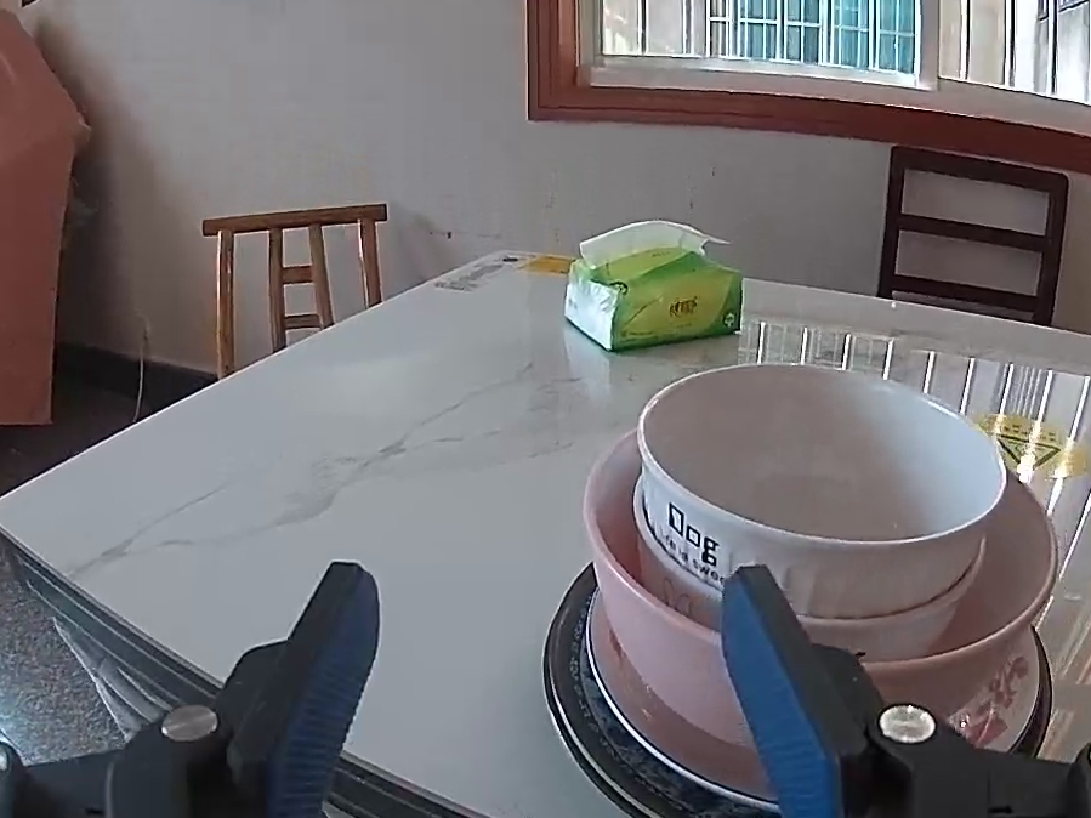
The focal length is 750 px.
[request] Should the operator aim the camera further right or left to frame the white bowl at [833, 478] in the middle?
[reply] Right.
[request] Which half of the frame is the worse place to drop a tool that must not touch the white bowl at [833, 478], left or right?
[reply] Right.
